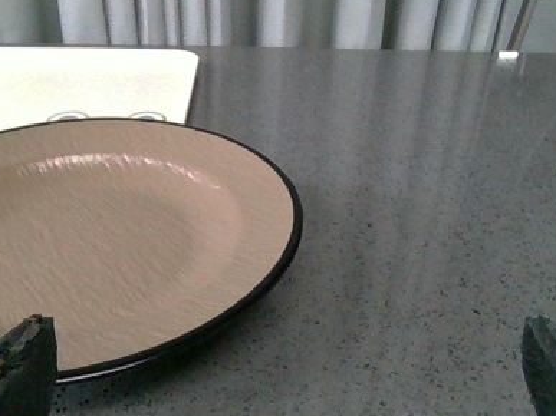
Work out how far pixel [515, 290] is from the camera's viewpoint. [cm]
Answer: 31.5 cm
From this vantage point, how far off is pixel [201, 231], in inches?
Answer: 11.9 in
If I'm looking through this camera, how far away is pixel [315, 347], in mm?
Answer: 267 mm
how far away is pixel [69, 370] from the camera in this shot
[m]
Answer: 0.185 m
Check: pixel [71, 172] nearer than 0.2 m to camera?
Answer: nope
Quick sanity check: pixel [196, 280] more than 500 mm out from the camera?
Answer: nope
